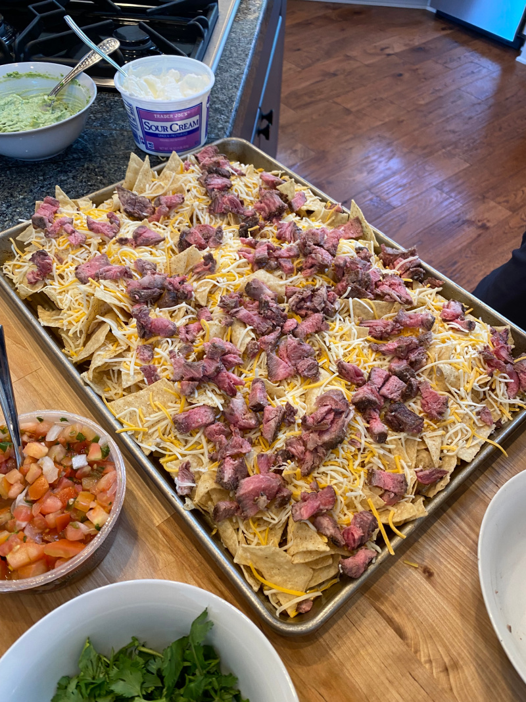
Operator: Please give distance of the spoon handle seen at 86,63 from the sour cream container seen at 166,113. (Unit: millimetres) Roughly is fine. Answer in a sentence.
Robot: Taking depth into account, the spoon handle seen at 86,63 and the sour cream container seen at 166,113 are 133 millimeters apart.
Operator: Tell me the distance from the viewpoint to the tortilla chip seen at 275,566. (Unit: millimetres) Roughly is fine. Answer in a sentence.
Robot: The tortilla chip seen at 275,566 lies at roughly 531 millimeters from the camera.
Operator: What's the straight distance from the tortilla chip seen at 275,566 over to the steak piece seen at 258,492 (millimetres)? Roughly is fine. Answer in a sentence.
Robot: In the real scene, the tortilla chip seen at 275,566 and the steak piece seen at 258,492 are separated by 62 millimeters, point to point.
Operator: For this image, determine the depth of the spoon handle seen at 86,63. (Unit: millimetres) Roughly is fine. Answer in a sentence.
Robot: The distance between the lens and the spoon handle seen at 86,63 is 805 millimeters.
Operator: depth of the spot at 177,397
(Unit: millimetres) Roughly is fine. Answer in a sentence.
Robot: The spot at 177,397 sits 605 millimeters from the camera.
